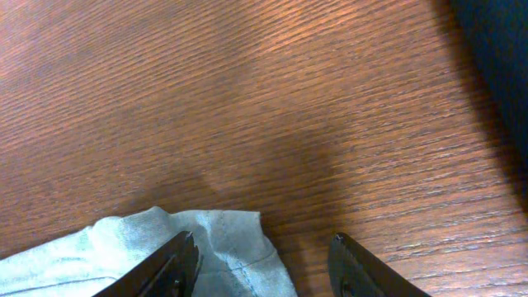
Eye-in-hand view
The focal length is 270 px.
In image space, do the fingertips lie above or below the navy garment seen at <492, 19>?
Below
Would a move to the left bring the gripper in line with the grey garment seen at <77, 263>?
Yep
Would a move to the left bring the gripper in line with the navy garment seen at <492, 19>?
Nope
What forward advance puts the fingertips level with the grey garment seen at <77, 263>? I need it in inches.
0.9 in
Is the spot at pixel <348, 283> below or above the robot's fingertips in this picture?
Below
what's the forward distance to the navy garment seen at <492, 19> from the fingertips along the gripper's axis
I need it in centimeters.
2.3 cm
